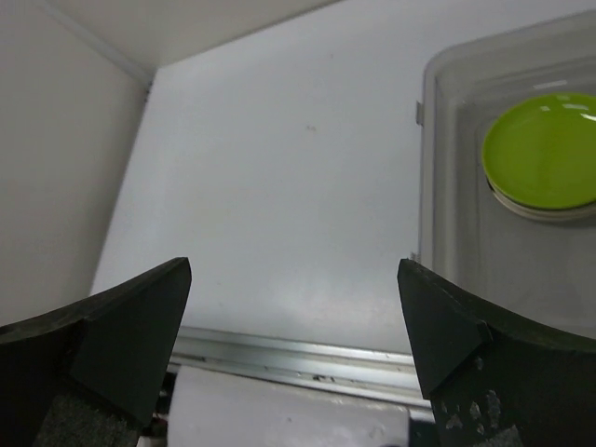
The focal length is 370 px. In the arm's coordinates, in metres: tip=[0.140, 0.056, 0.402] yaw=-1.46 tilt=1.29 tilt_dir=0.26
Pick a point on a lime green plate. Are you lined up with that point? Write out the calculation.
Lime green plate: pixel (538, 148)
Where the gripper would land if lowered vertically: (450, 336)
Offset right in the image ≈ 0.140 m
Offset up in the image ≈ 0.208 m
Image right, in the arm's axes = (cos(yaw), sin(yaw)) = (cos(-1.46), sin(-1.46)) = (0.111, -0.994)
Image up, in the arm's axes = (-sin(yaw), cos(yaw)) = (0.994, 0.111)
Move = offset right × image right + offset up × image up = 0.140 × (0.111, -0.994) + 0.208 × (0.994, 0.111) = (0.222, -0.116) m
Target = tip + move = (0.140, 0.056) + (0.222, -0.116) = (0.362, -0.060) m
Distance to move = √(0.222² + (-0.116)²) = 0.250 m
Lined up (within 0.02 m)? 0.250 ≥ 0.02, so no
